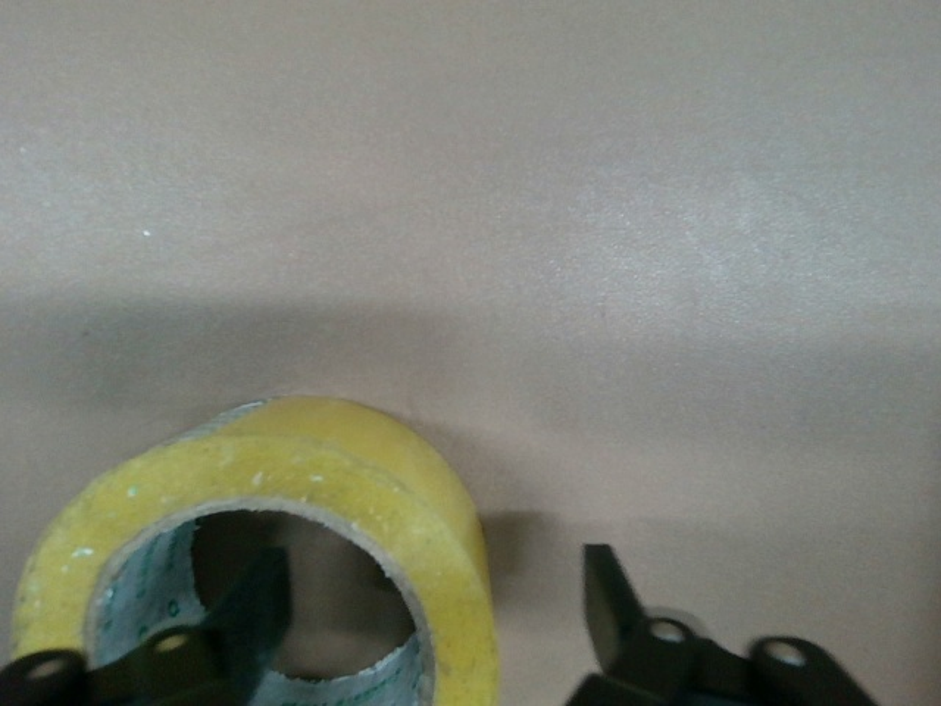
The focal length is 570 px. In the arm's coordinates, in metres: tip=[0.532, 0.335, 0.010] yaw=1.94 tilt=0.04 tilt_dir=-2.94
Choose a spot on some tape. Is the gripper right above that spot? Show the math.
Tape: at (106, 581)
Going straight down, the gripper lands at: (436, 562)
Offset right in the picture ~ -0.072 m
Offset up in the picture ~ 0.014 m (measured parallel to the ground, though from here the point appears below the landing spot)
Picture right, in the arm's axes = (cos(yaw), sin(yaw)) = (cos(1.94), sin(1.94)) = (-0.361, 0.933)
Picture up, in the arm's axes = (-sin(yaw), cos(yaw)) = (-0.933, -0.361)
Move = offset right * picture right + offset up * picture up = -0.072 * (-0.361, 0.933) + 0.014 * (-0.933, -0.361) = (0.013, -0.072) m
New position = tip + move = (0.532, 0.335) + (0.013, -0.072) = (0.545, 0.263) m
Distance to move = sqrt(0.013**2 + (-0.072)**2) = 0.073 m
Lined up (within 0.02 m)? 0.073 >= 0.02, so no
